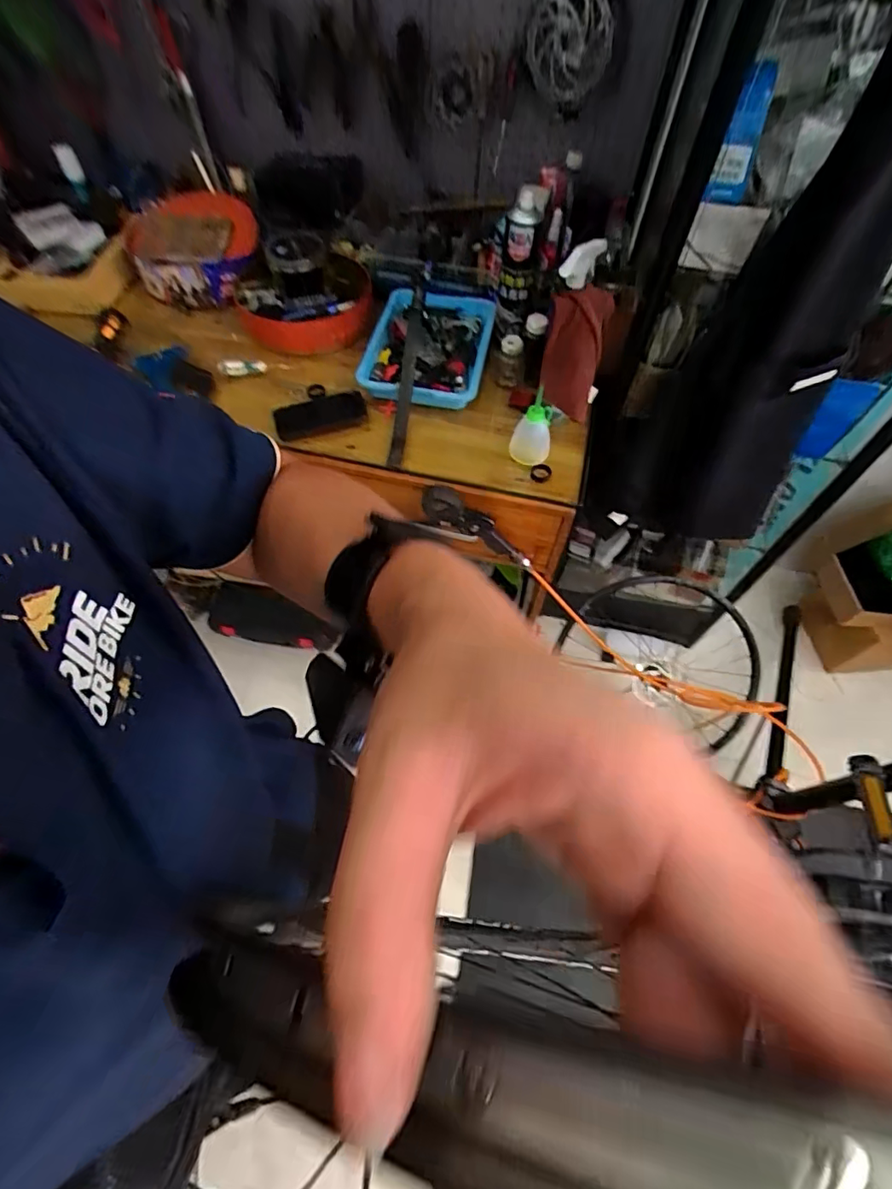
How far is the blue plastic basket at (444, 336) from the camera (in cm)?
105.5
